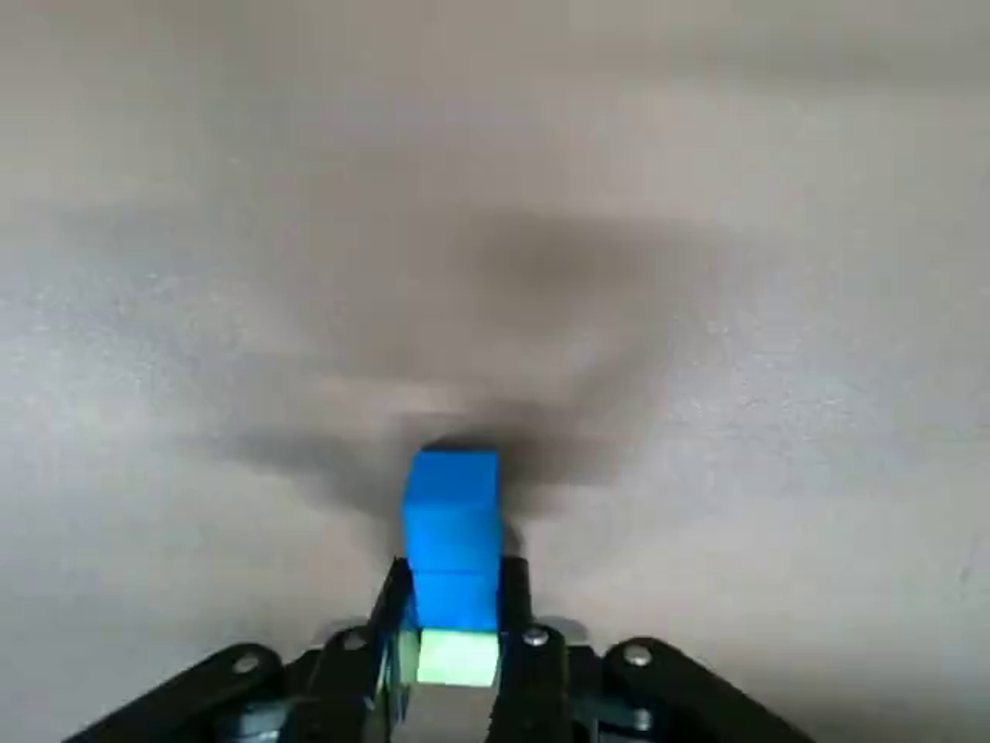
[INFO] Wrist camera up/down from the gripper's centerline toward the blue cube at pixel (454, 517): Up
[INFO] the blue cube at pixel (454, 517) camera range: 0.119 m
